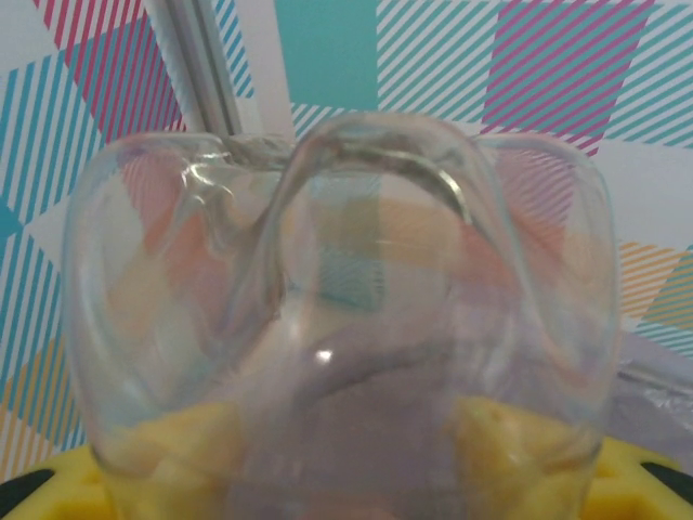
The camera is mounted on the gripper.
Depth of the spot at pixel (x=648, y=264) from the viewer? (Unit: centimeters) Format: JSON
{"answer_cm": 35.9}

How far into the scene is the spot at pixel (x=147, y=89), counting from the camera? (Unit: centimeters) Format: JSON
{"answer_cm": 35.6}

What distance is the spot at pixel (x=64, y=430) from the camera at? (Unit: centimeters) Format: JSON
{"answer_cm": 35.6}

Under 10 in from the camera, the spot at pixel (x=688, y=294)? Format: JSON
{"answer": false}

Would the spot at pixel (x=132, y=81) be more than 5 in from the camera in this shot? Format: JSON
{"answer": true}

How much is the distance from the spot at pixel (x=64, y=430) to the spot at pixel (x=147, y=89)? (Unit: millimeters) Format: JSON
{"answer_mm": 297}

